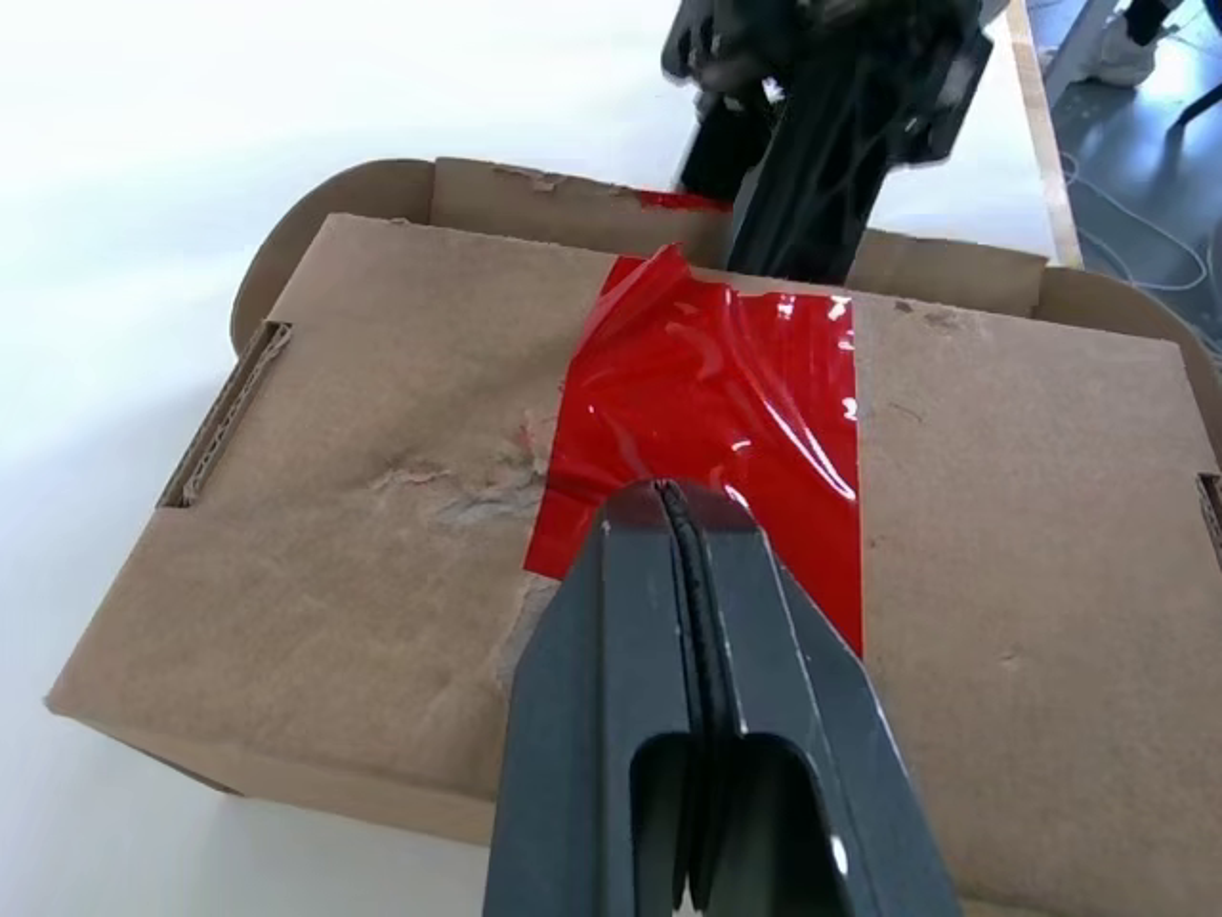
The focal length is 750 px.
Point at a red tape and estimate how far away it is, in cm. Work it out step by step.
Position in the image: (707, 383)
Endpoints: (563, 399), (855, 471)
Span in the image = sqrt((855 - 563)^2 + (471 - 399)^2) = 301 px
Actual span ≈ 4.7 cm
Distance from the camera = focal length * actual span / span in the image = 750 * 4.7 / 301 = 11.7 cm
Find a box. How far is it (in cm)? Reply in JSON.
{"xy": [308, 631], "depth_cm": 9.9}
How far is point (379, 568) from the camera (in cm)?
10.6
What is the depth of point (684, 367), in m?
0.126
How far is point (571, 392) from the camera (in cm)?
12.1
